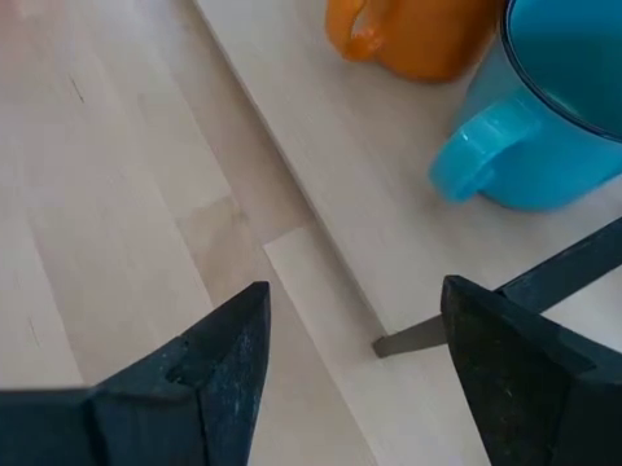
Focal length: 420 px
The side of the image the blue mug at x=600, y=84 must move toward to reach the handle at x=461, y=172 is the left.
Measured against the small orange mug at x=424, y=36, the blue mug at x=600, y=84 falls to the right in the image.
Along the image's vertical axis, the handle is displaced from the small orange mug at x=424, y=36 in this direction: down.
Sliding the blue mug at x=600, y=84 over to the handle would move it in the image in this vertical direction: down.
